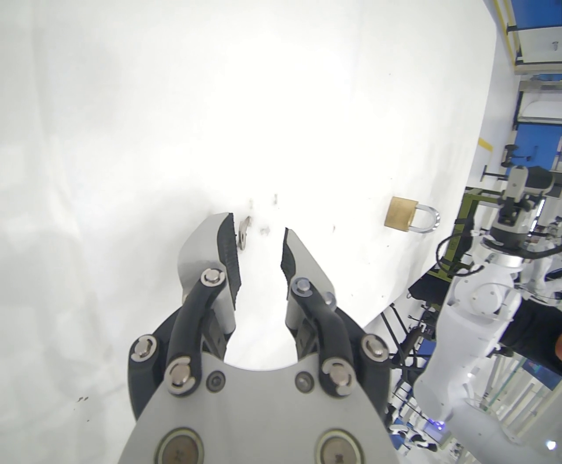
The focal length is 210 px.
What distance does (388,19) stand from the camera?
0.598 ft

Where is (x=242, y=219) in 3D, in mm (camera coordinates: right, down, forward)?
(-17, -11, 157)

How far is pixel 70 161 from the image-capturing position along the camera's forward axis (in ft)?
0.298

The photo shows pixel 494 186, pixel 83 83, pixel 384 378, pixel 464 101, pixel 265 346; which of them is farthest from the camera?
pixel 494 186

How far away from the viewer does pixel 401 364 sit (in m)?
1.948

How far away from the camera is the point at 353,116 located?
0.194 metres

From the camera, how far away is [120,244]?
11.5 cm

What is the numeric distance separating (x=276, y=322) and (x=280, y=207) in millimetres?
129

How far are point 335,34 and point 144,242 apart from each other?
0.205 metres

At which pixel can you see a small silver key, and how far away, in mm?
[243, 233], 160 mm

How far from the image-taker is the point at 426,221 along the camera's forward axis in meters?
0.426

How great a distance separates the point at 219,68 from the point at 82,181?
0.307 feet

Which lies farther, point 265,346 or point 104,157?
point 265,346

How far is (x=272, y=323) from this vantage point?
0.223 m

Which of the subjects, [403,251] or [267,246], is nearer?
[267,246]

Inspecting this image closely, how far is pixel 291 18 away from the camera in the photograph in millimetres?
128

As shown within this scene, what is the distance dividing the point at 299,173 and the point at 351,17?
13.2 centimetres

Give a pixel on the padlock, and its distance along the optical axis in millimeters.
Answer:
(410, 214), 281 millimeters

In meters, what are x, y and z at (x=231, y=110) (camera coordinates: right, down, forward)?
(-0.021, -0.076, 0.126)
